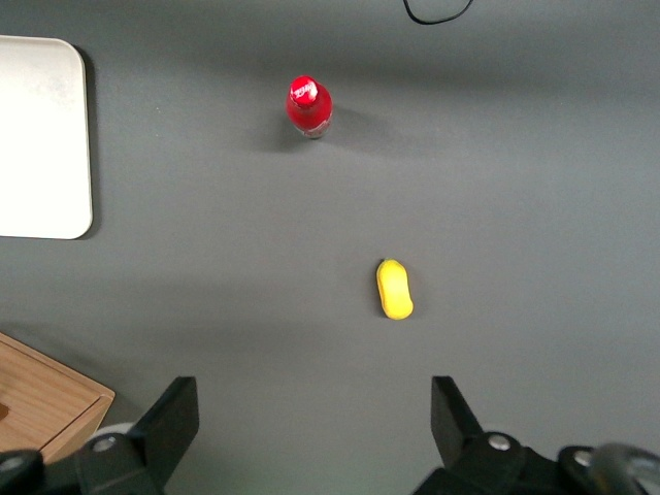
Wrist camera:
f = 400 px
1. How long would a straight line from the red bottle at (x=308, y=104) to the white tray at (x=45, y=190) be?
About 430 mm.
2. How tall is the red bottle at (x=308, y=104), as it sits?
About 184 mm.
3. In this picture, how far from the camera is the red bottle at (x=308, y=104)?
About 373 mm.
